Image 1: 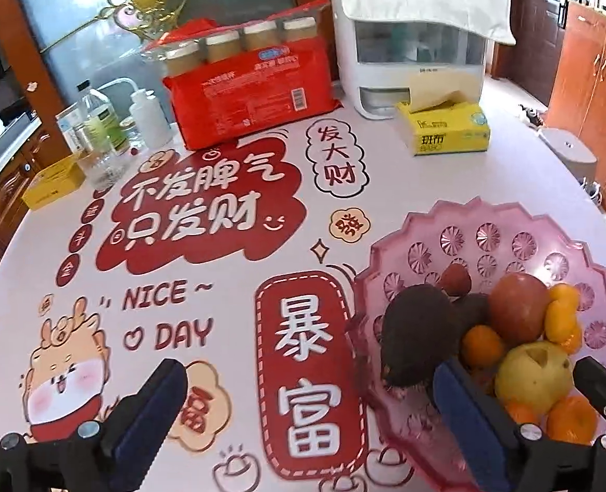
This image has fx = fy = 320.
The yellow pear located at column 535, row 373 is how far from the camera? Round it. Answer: 18 centimetres
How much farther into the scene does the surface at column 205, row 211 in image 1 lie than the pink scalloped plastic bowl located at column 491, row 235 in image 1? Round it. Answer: 15 centimetres
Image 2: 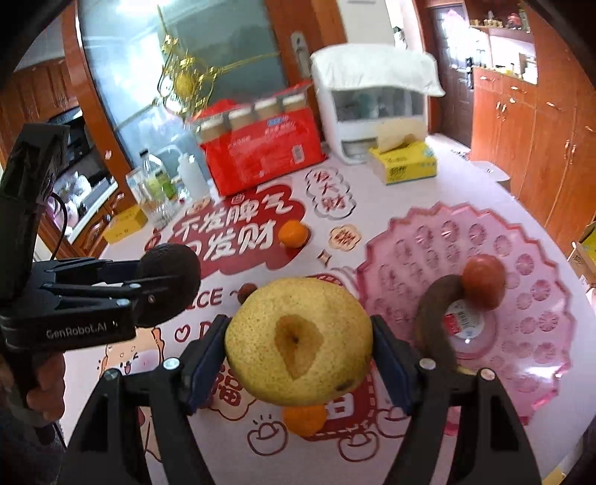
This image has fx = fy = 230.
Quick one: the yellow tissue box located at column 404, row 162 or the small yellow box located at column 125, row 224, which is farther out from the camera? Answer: The small yellow box
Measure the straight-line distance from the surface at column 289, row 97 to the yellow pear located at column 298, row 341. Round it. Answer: 55 centimetres
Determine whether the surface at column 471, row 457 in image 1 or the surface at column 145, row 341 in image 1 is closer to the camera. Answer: The surface at column 471, row 457 in image 1
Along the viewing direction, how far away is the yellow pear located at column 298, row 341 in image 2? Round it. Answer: 9 centimetres
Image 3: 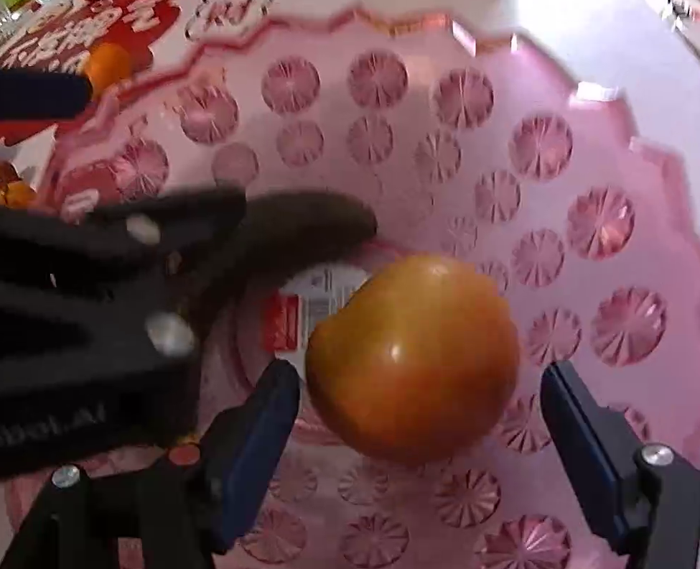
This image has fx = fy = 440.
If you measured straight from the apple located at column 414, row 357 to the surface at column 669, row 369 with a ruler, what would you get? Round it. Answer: 8 centimetres
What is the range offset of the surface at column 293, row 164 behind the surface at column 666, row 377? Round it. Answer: 10 centimetres
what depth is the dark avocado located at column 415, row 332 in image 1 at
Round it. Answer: 20 centimetres
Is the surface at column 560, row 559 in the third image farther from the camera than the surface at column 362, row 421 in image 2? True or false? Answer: False
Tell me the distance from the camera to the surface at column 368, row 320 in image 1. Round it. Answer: 23 centimetres
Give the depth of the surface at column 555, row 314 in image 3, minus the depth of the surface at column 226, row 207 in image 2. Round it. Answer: -35 centimetres
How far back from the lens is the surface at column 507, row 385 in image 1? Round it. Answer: 19 centimetres
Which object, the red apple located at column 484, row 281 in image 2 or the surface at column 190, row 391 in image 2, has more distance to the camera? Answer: The red apple located at column 484, row 281 in image 2
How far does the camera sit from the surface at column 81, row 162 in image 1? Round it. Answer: 49 centimetres
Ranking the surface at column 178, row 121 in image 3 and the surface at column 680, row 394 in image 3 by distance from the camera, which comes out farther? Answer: The surface at column 178, row 121 in image 3
